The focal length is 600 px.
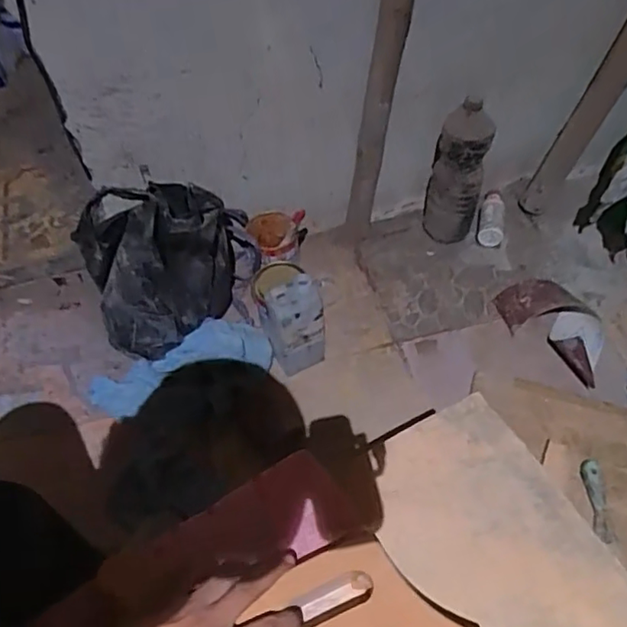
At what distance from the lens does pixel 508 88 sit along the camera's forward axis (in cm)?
128.7

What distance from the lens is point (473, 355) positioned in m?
1.16

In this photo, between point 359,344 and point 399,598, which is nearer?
point 399,598

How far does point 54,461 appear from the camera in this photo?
3.413 ft

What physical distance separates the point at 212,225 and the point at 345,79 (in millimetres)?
360

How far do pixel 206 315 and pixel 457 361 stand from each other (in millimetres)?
491

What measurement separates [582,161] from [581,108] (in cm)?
24.5

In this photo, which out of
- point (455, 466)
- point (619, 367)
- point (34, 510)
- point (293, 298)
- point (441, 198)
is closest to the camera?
point (34, 510)

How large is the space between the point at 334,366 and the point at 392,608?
712 millimetres

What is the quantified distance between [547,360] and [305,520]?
29.62 inches

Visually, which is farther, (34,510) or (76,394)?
(76,394)

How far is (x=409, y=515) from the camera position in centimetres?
56.0

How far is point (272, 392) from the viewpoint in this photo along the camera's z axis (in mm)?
1055

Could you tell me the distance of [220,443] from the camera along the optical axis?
995 mm

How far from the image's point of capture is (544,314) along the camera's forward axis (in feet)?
3.88

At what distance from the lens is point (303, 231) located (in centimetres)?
135.5

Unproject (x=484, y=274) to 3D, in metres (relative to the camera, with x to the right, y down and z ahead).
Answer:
(0.361, -0.077, 1.291)

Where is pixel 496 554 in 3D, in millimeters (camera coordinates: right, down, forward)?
(170, 223, 535)

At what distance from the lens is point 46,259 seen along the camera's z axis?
133.3 centimetres

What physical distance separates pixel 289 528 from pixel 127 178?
830 mm

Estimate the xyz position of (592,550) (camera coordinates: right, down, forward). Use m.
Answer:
(0.257, 0.219, 0.534)

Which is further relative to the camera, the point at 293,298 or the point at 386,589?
the point at 293,298

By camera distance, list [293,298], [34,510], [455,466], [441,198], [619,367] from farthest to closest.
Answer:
1. [441,198]
2. [619,367]
3. [293,298]
4. [455,466]
5. [34,510]
